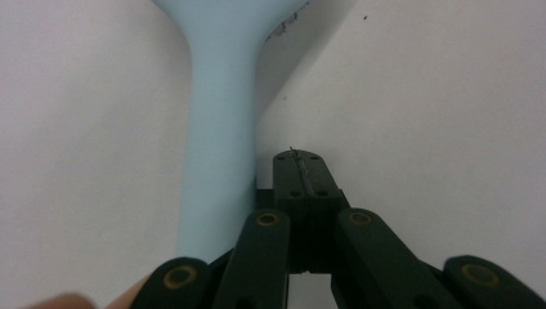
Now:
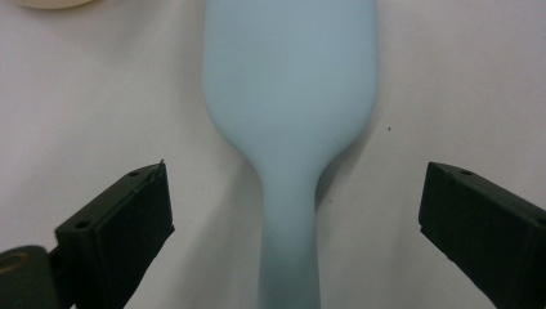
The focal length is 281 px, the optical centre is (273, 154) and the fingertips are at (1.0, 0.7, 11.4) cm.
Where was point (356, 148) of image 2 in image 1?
[319, 37]
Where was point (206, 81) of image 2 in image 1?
out of view
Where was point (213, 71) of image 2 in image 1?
out of view
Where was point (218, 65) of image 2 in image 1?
out of view
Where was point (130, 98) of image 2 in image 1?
out of view
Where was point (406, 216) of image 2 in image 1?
[372, 122]
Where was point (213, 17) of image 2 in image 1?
out of view
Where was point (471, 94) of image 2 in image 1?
out of view
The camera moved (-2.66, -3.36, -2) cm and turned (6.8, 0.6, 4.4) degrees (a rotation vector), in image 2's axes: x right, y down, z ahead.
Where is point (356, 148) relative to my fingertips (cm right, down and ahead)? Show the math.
In image 1: (319, 37)
Lens distortion: small
With the camera's turn undone = (319, 37) rotated by (-6.8, -0.6, -4.4) degrees = (307, 72)
Parallax in y = 72 - 148 = -76 px
Pixels from centre = 72 - 154 = -82 px
Depth = (focal length * move down - pixels from centre * move ahead) / parallax = (281 * (-3.36) - (-82) * (-2)) / (-76) = (-944.16 - 164) / (-76) = -1108.16 / (-76) = 14.6 cm
Right of the camera = (x - centre x) * depth / focal length = (356 - 273) * 14.6 / 281 = 4.3 cm
Down from the camera = (y - centre y) * depth / focal length = (148 - 154) * 14.6 / 281 = -0.3 cm
From the fingertips = (right, down, depth) - fingertips = (4.3, -0.3, 14.6) - (1.0, 0.7, 11.4) = (3.3, -1.0, 3.2) cm
If I closed now, would that point be between the fingertips? no
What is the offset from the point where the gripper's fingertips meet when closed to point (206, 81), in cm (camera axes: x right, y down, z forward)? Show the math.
In image 1: out of view, so can't triangulate
Estimated depth ≈ 10.7 cm
Right of the camera = (x - centre x) * depth / focal length = (206 - 273) * 10.7 / 281 = -2.6 cm
Down from the camera = (y - centre y) * depth / focal length = (81 - 154) * 10.7 / 281 = -2.8 cm
From the fingertips = (right, down, depth) - fingertips = (-2.6, -2.8, 10.7) - (1.0, 0.7, 11.4) = (-3.6, -3.5, -0.7) cm
If I closed now, would that point be between the fingertips? no
